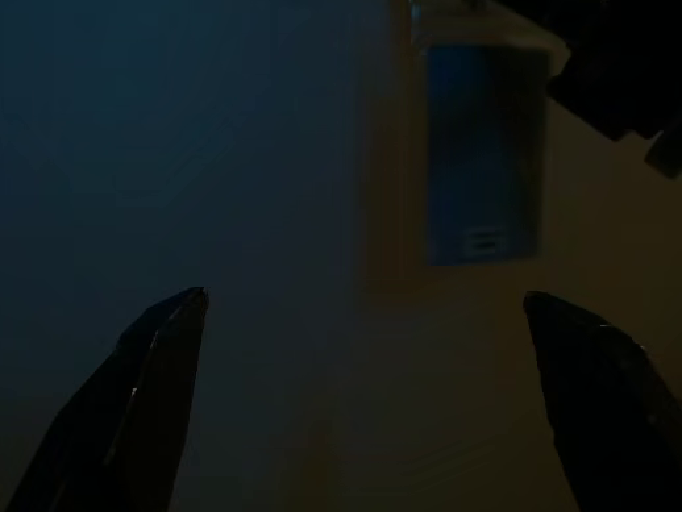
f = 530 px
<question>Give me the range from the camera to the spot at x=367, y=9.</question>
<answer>24.2 centimeters</answer>
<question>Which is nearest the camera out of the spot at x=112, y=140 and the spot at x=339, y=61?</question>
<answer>The spot at x=112, y=140</answer>
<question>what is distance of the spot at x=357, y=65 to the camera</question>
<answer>24.8 centimeters</answer>
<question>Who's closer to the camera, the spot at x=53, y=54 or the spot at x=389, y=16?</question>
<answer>The spot at x=53, y=54</answer>
